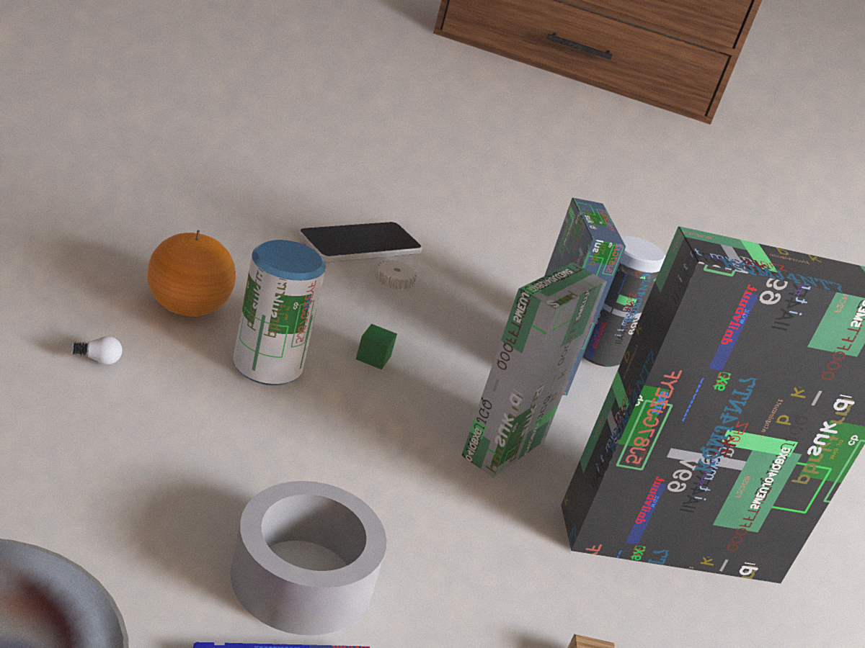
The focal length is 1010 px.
From the camera, how far is the box seen at 532,366?
It's 84.0 cm away.
Work out how much farther the can seen at 278,312 lies from the camera than pixel 303,504 does.
Estimated 13.1 cm.
Determine whether pixel 205,488 is positioned at a distance of less than 32 cm from the camera.
no
Tell me the distance from the viewpoint to pixel 74,511.
The camera is 74.6 cm from pixel 74,511.
